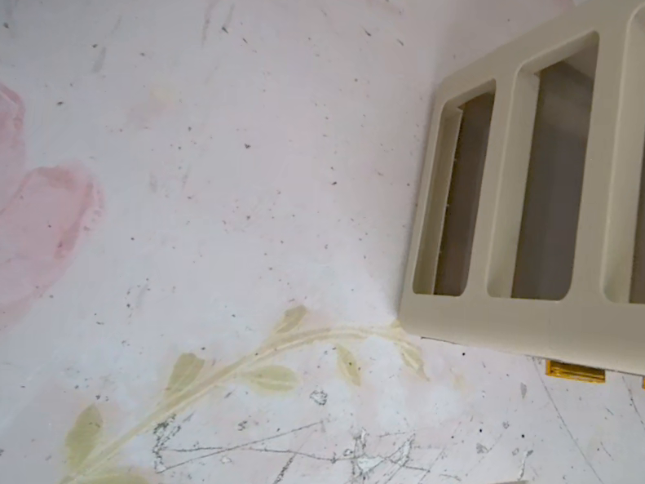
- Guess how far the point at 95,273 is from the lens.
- 0.293m
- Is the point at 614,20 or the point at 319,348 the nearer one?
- the point at 614,20
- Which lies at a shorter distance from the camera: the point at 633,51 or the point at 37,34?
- the point at 633,51
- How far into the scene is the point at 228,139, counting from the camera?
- 0.316m
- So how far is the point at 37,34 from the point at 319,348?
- 0.190m
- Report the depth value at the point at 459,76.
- 0.331m
